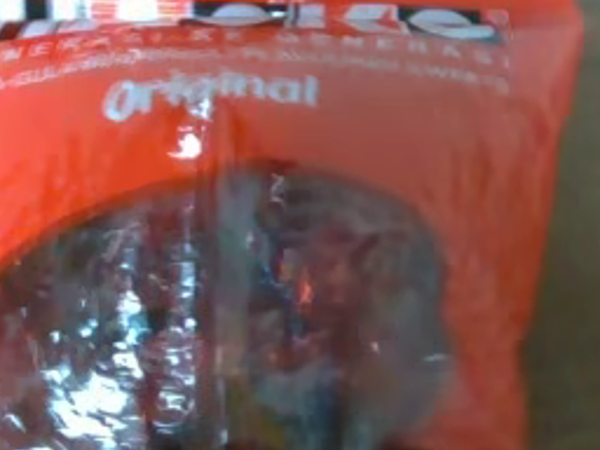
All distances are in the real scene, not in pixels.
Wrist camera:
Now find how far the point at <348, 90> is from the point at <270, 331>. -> 42mm
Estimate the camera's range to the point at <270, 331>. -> 96mm
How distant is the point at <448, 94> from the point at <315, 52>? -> 23mm
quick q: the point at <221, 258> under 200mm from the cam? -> Yes
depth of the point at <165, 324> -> 97mm
